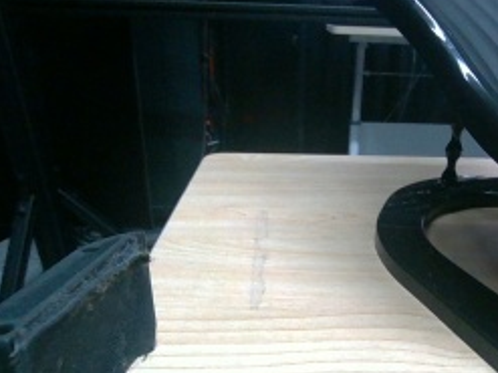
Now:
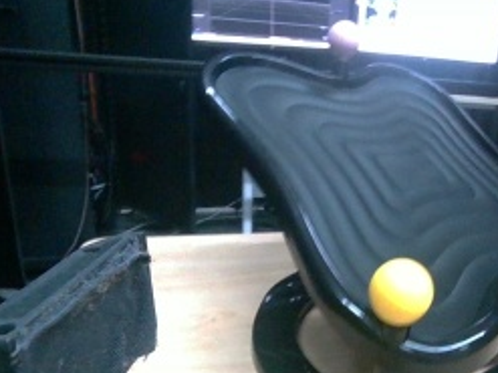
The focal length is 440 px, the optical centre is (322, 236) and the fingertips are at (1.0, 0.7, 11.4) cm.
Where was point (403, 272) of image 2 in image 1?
out of view
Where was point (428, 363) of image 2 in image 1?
out of view
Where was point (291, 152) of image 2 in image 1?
[446, 10]
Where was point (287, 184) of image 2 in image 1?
[442, 37]
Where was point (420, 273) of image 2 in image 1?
out of view
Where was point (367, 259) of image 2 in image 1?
out of view
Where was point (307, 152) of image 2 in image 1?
[462, 11]
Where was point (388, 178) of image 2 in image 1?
out of view
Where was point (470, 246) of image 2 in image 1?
out of view
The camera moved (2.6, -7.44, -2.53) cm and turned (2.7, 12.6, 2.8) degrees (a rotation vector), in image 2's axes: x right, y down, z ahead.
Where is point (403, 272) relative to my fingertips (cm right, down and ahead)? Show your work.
Match in image 1: out of view, so can't triangulate
Depth by eye ≈ 20.6 cm
Right of the camera = (x − centre x) × depth ÷ focal length = (403 − 322) × 20.6 ÷ 440 = 3.8 cm
Down from the camera = (y − centre y) × depth ÷ focal length = (272 − 236) × 20.6 ÷ 440 = 1.7 cm
Offset = (right, down, depth) − fingertips = (3.8, 1.7, 20.6) − (1.0, 0.7, 11.4) = (2.8, 1.0, 9.2) cm
Is that point where the fingertips would close? no
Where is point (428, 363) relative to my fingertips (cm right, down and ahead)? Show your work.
Match in image 1: out of view, so can't triangulate
Depth by eye ≈ 21.9 cm
Right of the camera = (x − centre x) × depth ÷ focal length = (428 − 322) × 21.9 ÷ 440 = 5.3 cm
Down from the camera = (y − centre y) × depth ÷ focal length = (363 − 236) × 21.9 ÷ 440 = 6.3 cm
Offset = (right, down, depth) − fingertips = (5.3, 6.3, 21.9) − (1.0, 0.7, 11.4) = (4.3, 5.6, 10.5) cm
Is that point where the fingertips would close? no
